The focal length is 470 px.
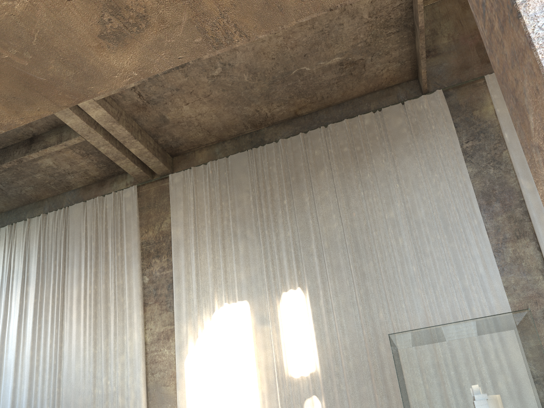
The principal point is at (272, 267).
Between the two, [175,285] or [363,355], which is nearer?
[363,355]

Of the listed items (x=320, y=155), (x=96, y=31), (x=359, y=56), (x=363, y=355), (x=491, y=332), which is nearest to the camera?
(x=96, y=31)

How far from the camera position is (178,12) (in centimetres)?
319

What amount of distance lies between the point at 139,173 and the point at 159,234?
1.91 m

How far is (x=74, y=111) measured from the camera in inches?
433

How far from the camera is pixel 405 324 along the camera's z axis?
10.1 meters

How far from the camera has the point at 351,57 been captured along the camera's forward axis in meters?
11.1

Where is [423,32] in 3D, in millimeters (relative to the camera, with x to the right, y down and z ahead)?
(3209, -4978, 9912)

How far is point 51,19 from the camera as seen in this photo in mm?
3125

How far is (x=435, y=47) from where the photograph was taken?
12110 millimetres

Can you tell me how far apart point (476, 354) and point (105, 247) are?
156 feet

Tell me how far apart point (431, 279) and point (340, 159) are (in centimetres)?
386

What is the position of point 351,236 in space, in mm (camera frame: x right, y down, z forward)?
(1912, -741, 11165)

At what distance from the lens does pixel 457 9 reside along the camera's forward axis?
12.2m

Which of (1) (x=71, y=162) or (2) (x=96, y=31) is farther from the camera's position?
(1) (x=71, y=162)

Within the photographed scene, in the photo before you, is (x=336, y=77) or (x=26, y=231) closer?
(x=336, y=77)

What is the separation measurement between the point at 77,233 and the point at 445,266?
1046cm

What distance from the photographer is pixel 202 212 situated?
42.0 ft

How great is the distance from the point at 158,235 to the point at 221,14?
34.3 feet

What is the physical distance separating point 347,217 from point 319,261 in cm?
129

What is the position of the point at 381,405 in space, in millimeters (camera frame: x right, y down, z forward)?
(2267, 2864, 9694)

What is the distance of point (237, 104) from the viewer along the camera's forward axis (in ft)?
39.8

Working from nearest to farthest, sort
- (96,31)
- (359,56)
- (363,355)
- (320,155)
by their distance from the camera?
(96,31), (363,355), (359,56), (320,155)
